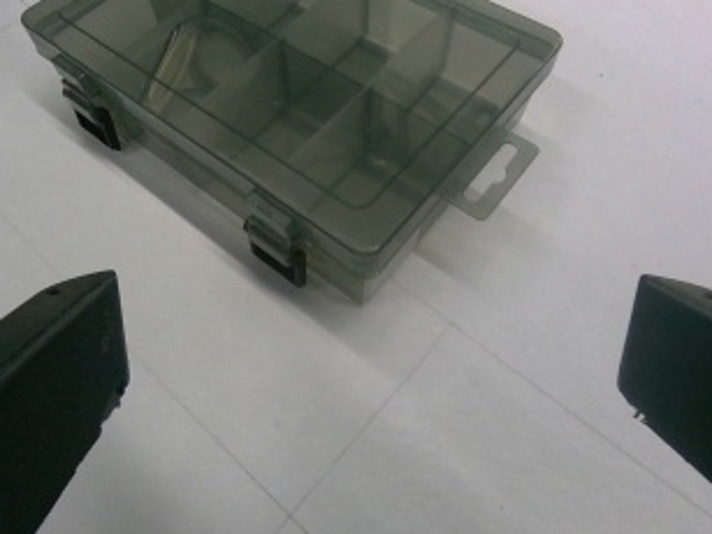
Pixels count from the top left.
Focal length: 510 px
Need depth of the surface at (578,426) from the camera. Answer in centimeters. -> 18.5 cm.
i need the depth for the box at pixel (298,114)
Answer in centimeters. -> 24.4 cm.
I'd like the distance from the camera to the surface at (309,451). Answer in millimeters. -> 180 mm.
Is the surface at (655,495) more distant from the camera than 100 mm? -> Yes.
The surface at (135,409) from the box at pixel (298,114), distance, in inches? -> 6.0 in.
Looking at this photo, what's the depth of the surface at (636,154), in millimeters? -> 240 mm.
